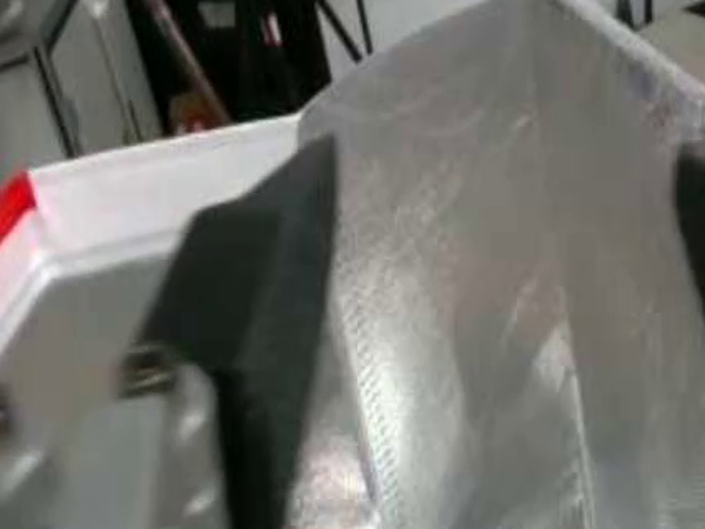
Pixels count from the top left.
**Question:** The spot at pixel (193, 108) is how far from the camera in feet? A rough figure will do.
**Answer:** 9

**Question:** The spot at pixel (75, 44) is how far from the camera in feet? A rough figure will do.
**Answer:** 6

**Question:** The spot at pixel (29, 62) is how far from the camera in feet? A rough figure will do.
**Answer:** 5

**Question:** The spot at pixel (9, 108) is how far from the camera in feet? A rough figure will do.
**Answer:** 5

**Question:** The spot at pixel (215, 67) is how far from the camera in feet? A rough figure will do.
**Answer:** 9

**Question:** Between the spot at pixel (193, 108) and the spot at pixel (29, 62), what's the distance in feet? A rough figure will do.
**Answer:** 3

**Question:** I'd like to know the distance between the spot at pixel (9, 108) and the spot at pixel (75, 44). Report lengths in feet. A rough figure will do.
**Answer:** 1

